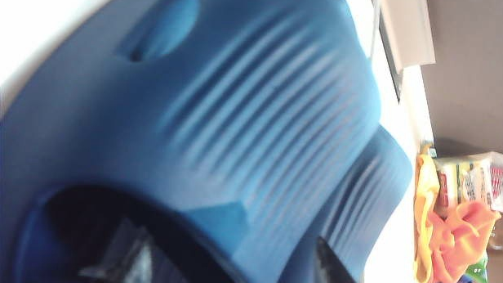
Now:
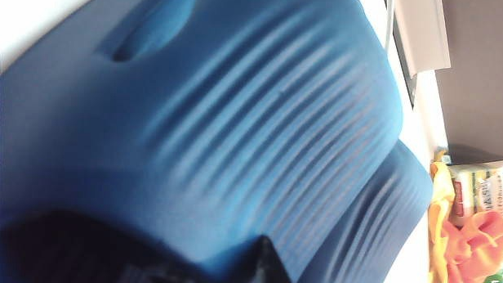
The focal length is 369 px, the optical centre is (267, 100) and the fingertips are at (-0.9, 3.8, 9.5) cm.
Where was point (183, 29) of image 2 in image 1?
[189, 32]
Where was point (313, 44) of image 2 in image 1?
[301, 45]
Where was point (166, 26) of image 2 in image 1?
[175, 30]
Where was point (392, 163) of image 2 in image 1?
[375, 147]
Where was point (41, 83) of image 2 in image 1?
[69, 80]
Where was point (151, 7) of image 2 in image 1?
[160, 12]
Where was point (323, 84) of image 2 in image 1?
[312, 79]
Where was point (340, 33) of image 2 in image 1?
[325, 34]
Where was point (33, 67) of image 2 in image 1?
[61, 67]
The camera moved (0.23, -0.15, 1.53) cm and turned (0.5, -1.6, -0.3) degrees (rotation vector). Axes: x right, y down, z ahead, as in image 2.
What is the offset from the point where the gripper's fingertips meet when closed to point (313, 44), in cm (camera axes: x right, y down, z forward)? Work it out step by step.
In image 1: (301, 45)
Lens distortion: small
Corrected for the turn = (301, 45) rotated by (-0.5, 1.6, 0.3) degrees = (312, 48)
Parallax in y = 48 - 44 = 4 px, too small to triangulate
Estimated depth ≈ 10.8 cm
Right of the camera = (x - centre x) * depth / focal length = (313 - 267) * 10.8 / 369 = 1.3 cm
Down from the camera = (y - centre y) * depth / focal length = (44 - 100) * 10.8 / 369 = -1.6 cm
From the fingertips = (right, down, depth) - fingertips = (1.3, -1.6, 10.8) - (-0.9, 3.8, 9.5) = (2.2, -5.4, 1.3) cm
Between the fingers? no
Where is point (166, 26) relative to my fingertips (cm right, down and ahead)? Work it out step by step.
In image 1: (175, 30)
Lens distortion: small
Corrected for the turn = (175, 30) rotated by (-0.5, 1.6, 0.3) degrees = (186, 33)
Parallax in x = 186 - 166 = 20 px
Pixels from centre = 186 - 267 = -81 px
Depth = (focal length * move right - pixels from centre * move ahead) / parallax = (369 * 0.23 - (-81) * 1.53) / 20 = (84.87 - (-123.93)) / 20 = 208.8 / 20 = 10.4 cm
Right of the camera = (x - centre x) * depth / focal length = (166 - 267) * 10.4 / 369 = -2.8 cm
Down from the camera = (y - centre y) * depth / focal length = (26 - 100) * 10.4 / 369 = -2.1 cm
From the fingertips = (right, down, depth) - fingertips = (-2.8, -2.1, 10.4) - (-0.9, 3.8, 9.5) = (-1.9, -5.9, 0.9) cm
Between the fingers? no
